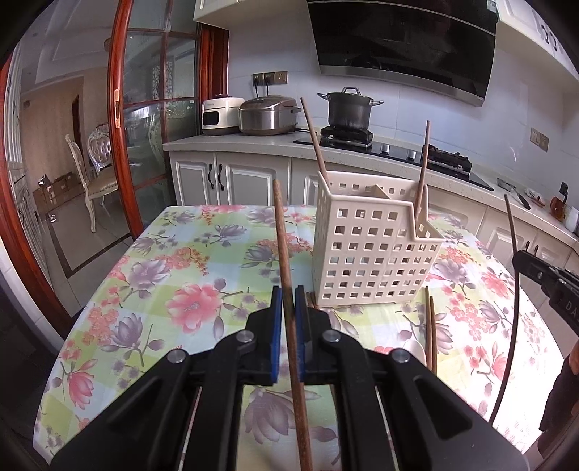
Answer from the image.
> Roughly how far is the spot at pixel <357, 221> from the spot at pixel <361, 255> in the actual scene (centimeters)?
That's roughly 4.2 centimeters.
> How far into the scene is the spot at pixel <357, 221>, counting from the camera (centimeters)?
That's 20.1 centimeters.
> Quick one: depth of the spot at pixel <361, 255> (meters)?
Somewhere near 0.223 meters.
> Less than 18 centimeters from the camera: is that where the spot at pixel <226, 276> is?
no
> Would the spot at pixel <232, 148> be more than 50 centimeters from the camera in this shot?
yes
